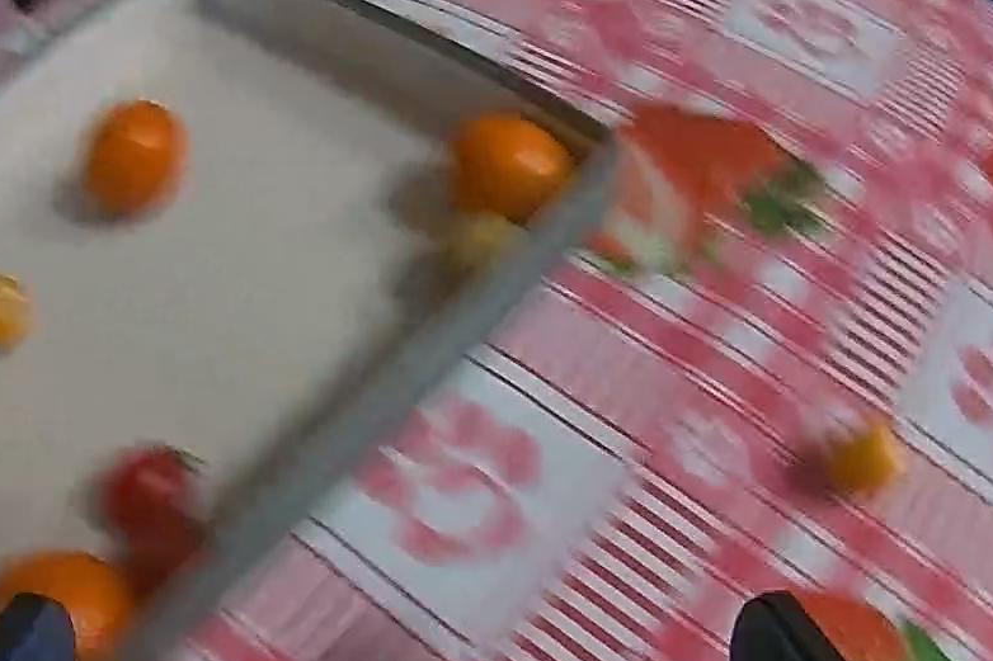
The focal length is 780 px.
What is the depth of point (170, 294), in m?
0.24
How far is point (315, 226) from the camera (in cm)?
24.4
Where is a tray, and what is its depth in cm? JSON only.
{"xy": [260, 327], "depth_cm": 22.8}
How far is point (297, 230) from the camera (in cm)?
24.4
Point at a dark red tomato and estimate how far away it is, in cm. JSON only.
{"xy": [154, 482], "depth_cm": 18.7}
